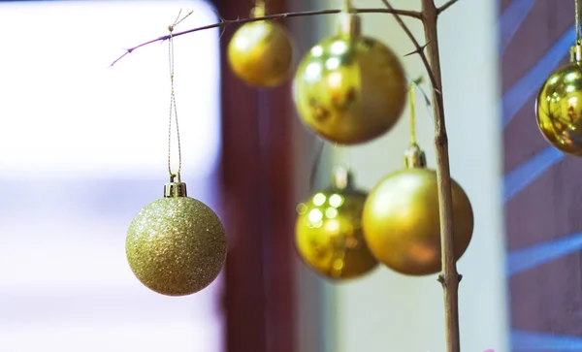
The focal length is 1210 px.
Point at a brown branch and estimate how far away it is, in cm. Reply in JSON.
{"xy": [267, 17], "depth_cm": 59.6}
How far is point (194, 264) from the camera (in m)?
0.593
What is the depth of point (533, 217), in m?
0.759
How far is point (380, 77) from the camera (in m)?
0.577
